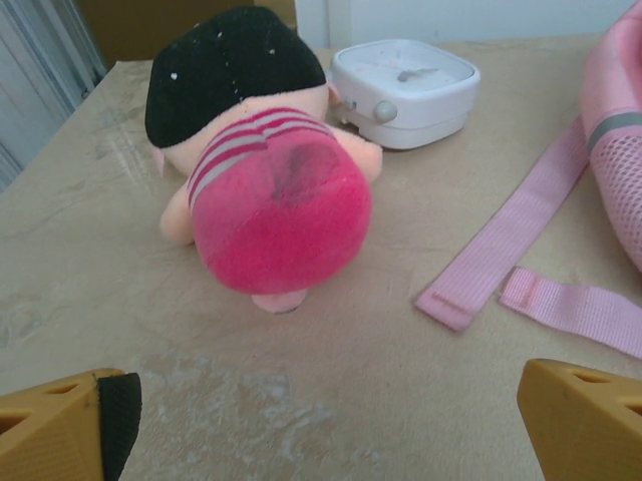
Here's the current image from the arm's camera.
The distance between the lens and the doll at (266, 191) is 153 millimetres.
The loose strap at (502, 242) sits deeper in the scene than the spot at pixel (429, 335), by 28 millimetres.
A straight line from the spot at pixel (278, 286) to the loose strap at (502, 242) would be 121 millimetres long.
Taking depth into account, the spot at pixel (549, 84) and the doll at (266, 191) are 274 millimetres apart.
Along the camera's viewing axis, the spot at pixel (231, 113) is 184 millimetres out.
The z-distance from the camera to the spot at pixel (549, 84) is 306 millimetres.
